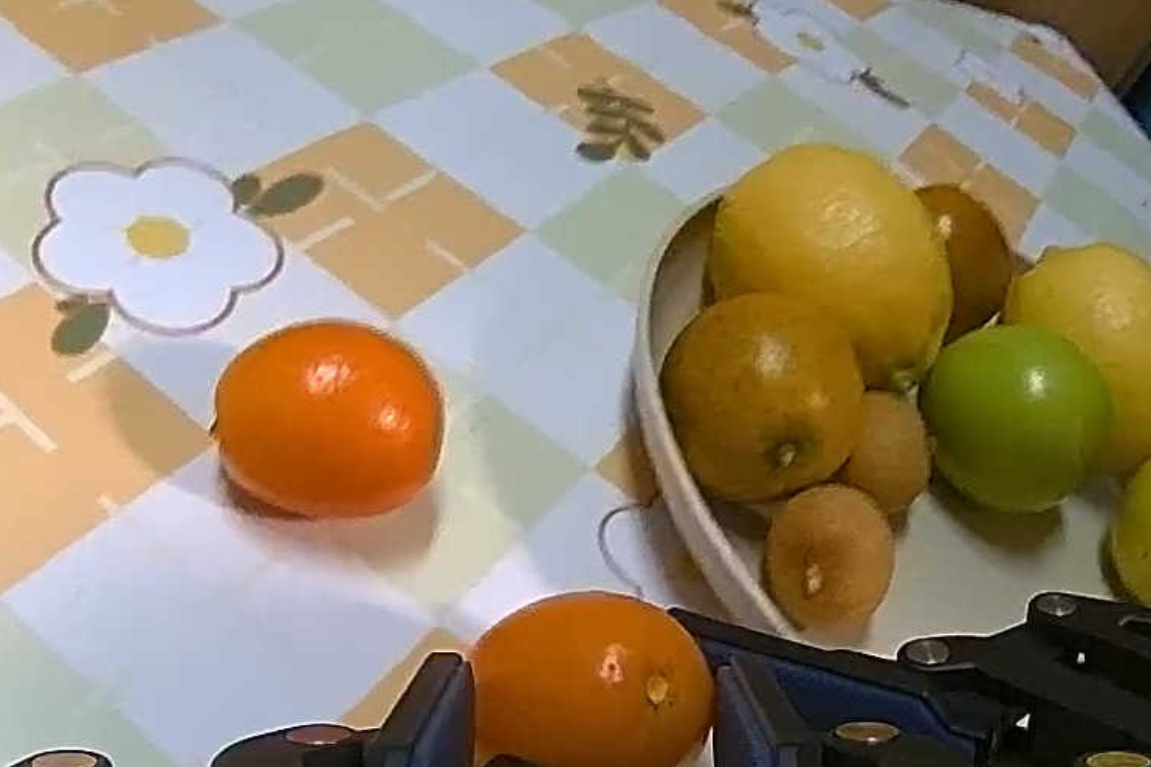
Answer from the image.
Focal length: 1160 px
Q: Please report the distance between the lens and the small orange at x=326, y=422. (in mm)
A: about 194 mm
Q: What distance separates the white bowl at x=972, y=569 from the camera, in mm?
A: about 267 mm
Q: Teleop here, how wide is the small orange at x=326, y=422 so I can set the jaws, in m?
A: about 0.04 m
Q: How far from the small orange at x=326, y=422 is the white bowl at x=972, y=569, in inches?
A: about 6 in
